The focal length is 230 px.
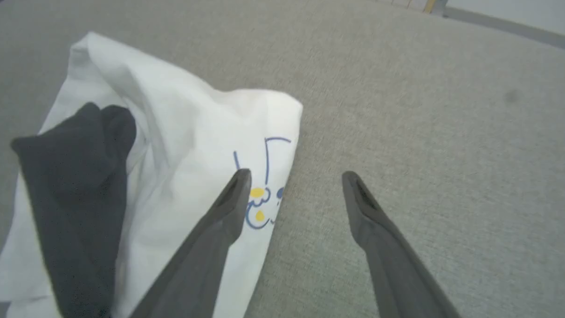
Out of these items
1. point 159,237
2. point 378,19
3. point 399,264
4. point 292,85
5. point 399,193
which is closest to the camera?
point 399,264

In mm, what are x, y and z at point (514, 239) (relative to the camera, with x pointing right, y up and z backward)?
(160, -56, -149)

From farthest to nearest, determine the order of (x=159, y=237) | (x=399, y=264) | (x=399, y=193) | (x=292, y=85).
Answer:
(x=292, y=85) → (x=399, y=193) → (x=159, y=237) → (x=399, y=264)

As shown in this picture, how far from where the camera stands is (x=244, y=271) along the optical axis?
145 millimetres

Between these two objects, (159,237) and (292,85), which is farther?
(292,85)

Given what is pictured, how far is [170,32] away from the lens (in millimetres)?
259

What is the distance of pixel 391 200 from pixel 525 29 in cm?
110.3

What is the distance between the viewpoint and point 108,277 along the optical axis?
0.138 m

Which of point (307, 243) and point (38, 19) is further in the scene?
point (38, 19)

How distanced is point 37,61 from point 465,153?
436 mm

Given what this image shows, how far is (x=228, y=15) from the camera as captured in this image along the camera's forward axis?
0.274 metres

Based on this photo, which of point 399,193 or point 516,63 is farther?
point 516,63

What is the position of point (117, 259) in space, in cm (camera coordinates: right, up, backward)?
(-10.6, -6.5, -14.7)

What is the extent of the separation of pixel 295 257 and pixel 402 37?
251 millimetres

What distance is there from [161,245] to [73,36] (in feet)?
0.964

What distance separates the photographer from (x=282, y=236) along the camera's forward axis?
6.42 inches

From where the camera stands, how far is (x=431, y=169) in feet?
0.575

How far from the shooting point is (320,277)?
150 mm

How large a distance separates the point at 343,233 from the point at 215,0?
32.0 centimetres

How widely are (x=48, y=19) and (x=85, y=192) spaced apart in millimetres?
313

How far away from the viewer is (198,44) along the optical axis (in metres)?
0.245

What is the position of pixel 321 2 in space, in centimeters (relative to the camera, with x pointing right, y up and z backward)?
(5.1, 20.3, -28.9)

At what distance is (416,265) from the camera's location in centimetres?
6.2
